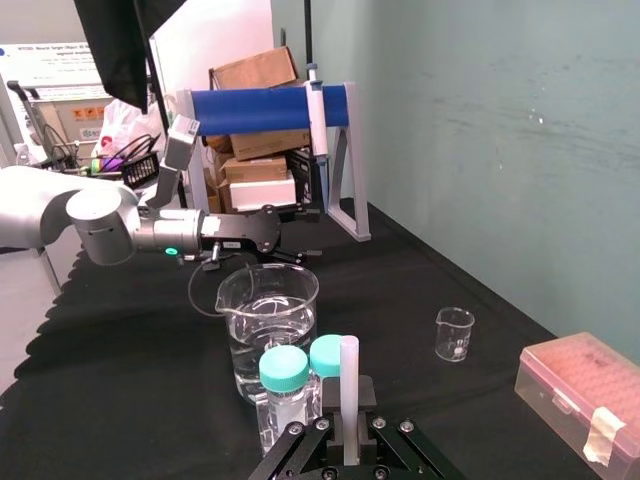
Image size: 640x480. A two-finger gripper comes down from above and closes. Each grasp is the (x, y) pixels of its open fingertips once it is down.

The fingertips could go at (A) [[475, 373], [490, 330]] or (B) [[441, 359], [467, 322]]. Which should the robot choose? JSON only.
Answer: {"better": "B", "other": "slips"}

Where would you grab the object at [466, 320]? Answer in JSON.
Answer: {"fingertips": [[425, 333], [479, 344]]}

